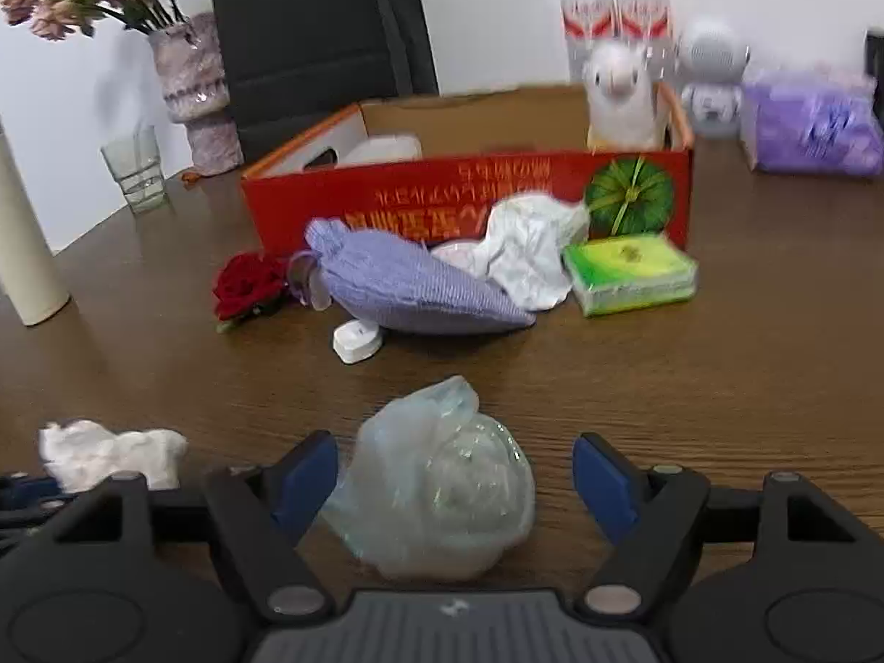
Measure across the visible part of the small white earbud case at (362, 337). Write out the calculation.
True size ≈ 2.8 cm
Edge pixels: (334, 352), (380, 329)
Size in pixels = √((380 - 334)² + (352 - 329)²) = 51 px
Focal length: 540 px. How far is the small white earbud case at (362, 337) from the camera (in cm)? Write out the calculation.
Depth = focal length × true size / size in pixels = 540 × 2.8 / 51 = 29.6 cm
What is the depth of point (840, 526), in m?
0.065
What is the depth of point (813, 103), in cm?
39.5
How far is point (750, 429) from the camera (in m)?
0.199
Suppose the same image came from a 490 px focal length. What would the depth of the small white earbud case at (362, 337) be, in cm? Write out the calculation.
Depth = focal length × true size / size in pixels = 490 × 2.8 / 51 = 26.9 cm
